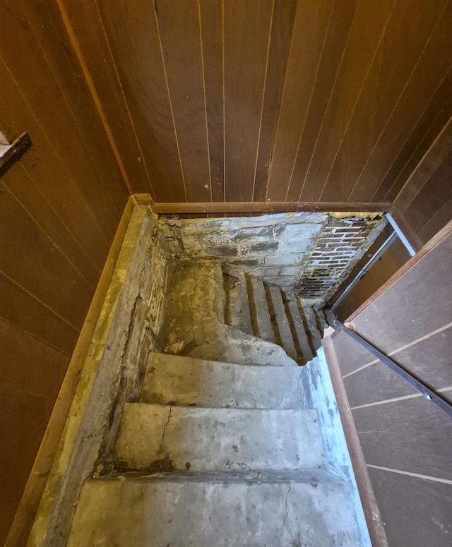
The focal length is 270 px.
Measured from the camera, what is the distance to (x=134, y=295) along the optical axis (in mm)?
1751

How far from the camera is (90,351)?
130 centimetres

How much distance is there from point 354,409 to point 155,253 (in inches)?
68.3

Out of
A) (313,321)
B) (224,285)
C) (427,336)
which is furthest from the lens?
(313,321)

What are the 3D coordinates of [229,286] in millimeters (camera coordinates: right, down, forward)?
(42, 146, 2957)

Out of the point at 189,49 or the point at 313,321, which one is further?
the point at 313,321

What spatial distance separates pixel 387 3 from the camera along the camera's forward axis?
3.68 ft

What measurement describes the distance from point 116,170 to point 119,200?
0.18 m

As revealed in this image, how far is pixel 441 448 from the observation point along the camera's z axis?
716 millimetres

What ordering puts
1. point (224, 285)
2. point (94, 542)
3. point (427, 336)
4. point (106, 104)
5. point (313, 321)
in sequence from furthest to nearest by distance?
1. point (313, 321)
2. point (224, 285)
3. point (106, 104)
4. point (94, 542)
5. point (427, 336)

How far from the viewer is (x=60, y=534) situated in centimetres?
106

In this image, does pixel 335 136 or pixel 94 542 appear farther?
pixel 335 136

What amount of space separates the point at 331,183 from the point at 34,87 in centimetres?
173

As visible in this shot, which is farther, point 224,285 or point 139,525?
point 224,285

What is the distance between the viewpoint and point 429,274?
2.50 ft

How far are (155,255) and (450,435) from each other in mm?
2007

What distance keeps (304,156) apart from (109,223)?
127cm

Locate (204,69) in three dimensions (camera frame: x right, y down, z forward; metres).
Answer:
(-0.10, -0.98, 1.30)

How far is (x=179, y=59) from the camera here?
126 centimetres

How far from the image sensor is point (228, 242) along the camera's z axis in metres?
2.52

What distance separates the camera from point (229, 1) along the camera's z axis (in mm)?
1090

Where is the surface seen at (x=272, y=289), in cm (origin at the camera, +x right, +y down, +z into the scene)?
(58, 19, 336)

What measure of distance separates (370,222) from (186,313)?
71.5 inches
